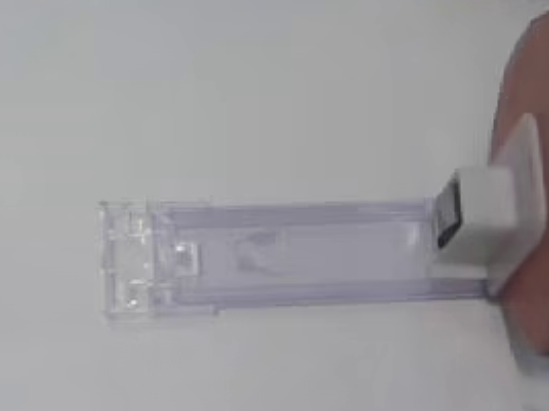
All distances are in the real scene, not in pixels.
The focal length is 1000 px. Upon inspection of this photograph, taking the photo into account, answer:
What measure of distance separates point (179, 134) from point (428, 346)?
10.9 centimetres

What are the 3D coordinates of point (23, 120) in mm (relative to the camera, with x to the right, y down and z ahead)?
(-86, -29, 343)

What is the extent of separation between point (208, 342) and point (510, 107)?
11.7 centimetres

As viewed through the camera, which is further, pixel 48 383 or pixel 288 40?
pixel 288 40

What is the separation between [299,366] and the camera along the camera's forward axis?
0.32 m

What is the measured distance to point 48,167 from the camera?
0.34m

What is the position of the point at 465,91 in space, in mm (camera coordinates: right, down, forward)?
(66, -39, 358)

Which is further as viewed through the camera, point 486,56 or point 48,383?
point 486,56

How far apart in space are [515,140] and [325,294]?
3.02 inches

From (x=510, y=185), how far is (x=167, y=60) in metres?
0.13

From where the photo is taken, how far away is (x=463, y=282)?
0.33 metres

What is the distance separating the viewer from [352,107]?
35.3cm

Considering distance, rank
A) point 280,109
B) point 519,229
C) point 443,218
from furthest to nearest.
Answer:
point 280,109
point 443,218
point 519,229

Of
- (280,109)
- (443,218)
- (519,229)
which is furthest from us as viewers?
(280,109)

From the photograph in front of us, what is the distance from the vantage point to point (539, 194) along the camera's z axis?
0.928 ft

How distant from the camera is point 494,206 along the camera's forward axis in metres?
0.30

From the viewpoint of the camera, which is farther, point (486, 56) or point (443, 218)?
point (486, 56)

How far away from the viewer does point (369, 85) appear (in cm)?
35.6

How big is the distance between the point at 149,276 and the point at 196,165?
42 mm

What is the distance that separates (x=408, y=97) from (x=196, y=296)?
0.10m

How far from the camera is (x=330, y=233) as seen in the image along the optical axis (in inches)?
13.19

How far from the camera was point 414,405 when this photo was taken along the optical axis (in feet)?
1.04

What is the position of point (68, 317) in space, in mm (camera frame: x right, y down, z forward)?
(-66, 36, 320)
